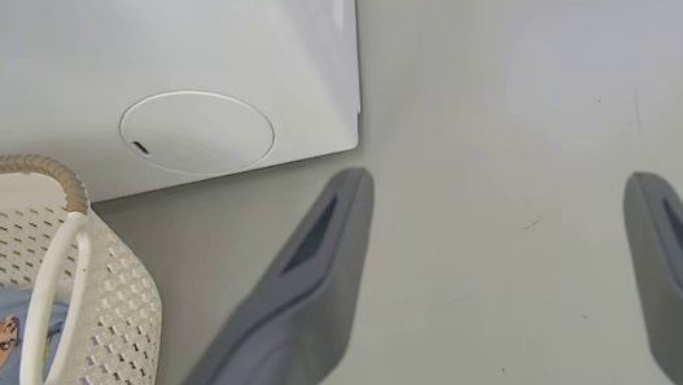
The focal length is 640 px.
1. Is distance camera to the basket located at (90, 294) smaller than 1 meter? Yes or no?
Yes
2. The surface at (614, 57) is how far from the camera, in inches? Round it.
20 inches
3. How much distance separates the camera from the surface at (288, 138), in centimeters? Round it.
52 centimeters
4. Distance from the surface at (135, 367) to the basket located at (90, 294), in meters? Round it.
0.08 meters
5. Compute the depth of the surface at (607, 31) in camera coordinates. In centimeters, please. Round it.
53 centimeters
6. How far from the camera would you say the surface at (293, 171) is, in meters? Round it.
0.57 meters
